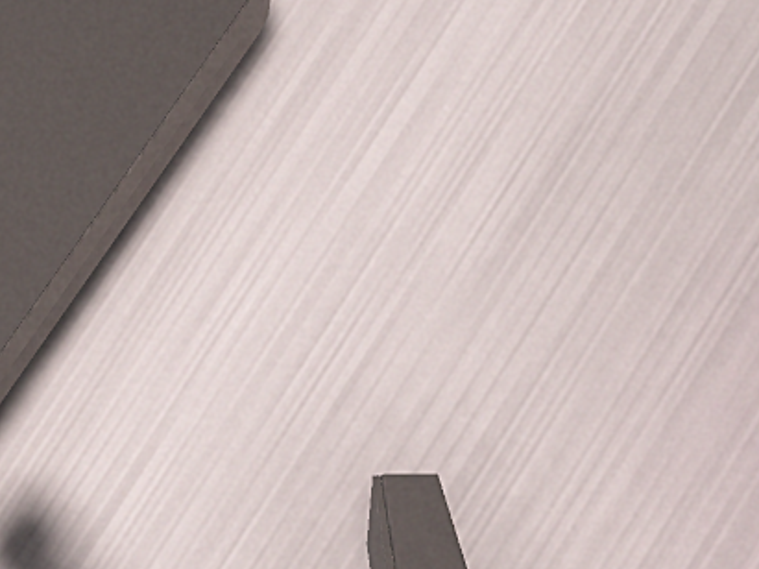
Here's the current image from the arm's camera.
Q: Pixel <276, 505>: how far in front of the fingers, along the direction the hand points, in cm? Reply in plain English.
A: The forward offset of pixel <276, 505> from the gripper's fingertips along the gripper's axis is 0.7 centimeters.
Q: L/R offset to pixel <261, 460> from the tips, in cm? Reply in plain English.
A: The off-center distance of pixel <261, 460> from the gripper centerline is 1.2 centimeters right.
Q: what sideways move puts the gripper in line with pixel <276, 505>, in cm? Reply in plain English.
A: Relative to the jaws, the side-to-side position of pixel <276, 505> is 1.4 centimeters right.
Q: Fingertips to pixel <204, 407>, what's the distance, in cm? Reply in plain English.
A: The gap from the gripper tips to pixel <204, 407> is around 1.9 centimeters.
